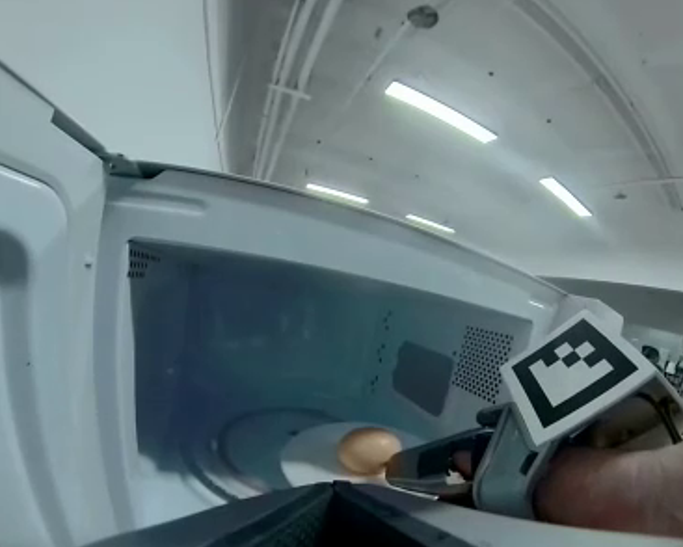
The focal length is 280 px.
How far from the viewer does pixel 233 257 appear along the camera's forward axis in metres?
0.129

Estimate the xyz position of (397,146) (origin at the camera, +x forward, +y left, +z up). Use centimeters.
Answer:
(444.2, -87.3, 203.4)

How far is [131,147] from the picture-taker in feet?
2.449

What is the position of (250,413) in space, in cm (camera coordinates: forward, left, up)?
(30.3, 11.3, -16.9)

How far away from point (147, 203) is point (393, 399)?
1.175 feet

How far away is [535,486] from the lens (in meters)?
0.083

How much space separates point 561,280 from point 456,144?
3263 mm

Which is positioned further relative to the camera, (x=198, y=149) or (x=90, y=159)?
(x=198, y=149)

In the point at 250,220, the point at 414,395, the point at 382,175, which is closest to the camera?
the point at 250,220

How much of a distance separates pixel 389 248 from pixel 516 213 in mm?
6088

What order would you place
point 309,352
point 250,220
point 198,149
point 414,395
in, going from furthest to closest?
point 198,149 > point 309,352 > point 414,395 > point 250,220

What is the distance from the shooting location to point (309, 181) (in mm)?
5984

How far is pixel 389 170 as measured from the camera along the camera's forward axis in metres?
5.125

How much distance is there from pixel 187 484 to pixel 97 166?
0.707 feet

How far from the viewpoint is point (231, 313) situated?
35.5 centimetres

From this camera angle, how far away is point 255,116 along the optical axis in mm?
3726

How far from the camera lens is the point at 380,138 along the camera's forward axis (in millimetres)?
4357

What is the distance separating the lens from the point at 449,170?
4.669 m

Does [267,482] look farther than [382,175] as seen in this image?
No

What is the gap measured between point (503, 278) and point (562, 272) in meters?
6.183

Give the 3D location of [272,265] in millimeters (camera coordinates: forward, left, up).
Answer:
(142, 35, 5)

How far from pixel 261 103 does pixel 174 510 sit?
4.200 metres

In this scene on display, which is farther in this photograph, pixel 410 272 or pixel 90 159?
pixel 410 272
